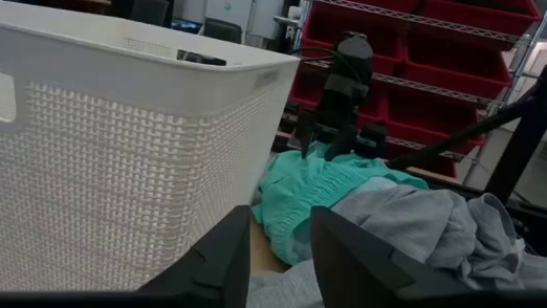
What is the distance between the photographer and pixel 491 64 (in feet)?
5.567

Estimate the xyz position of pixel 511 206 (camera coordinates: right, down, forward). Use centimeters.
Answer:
(47.9, 10.7, 70.7)

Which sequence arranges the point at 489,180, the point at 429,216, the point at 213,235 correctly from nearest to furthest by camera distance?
the point at 213,235, the point at 429,216, the point at 489,180

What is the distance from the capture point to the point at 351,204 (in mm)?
412

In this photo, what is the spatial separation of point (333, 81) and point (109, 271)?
0.469 m

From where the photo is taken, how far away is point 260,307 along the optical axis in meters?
0.247

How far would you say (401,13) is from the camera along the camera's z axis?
1618 mm

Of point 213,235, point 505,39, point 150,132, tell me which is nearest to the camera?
point 213,235

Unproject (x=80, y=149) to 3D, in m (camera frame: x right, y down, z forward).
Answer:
(-0.101, -0.002, 0.170)

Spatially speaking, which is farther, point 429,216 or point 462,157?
point 462,157

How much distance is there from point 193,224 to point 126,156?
6.1 centimetres

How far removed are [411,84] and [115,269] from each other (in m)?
1.692

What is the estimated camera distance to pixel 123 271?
19.4 cm

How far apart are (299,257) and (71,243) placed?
0.239 meters

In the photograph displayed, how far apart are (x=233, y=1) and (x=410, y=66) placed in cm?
343.0

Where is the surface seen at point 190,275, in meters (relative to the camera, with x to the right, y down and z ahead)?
(-0.016, 0.023, 0.062)

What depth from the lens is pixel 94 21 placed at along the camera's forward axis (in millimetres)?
467

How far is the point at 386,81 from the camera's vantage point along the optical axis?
170.7 centimetres

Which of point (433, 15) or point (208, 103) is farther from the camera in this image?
point (433, 15)

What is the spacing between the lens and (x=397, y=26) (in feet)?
5.617

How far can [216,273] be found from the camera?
6.2cm

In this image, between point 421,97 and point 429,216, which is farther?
point 421,97

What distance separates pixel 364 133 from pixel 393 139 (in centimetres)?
115.0
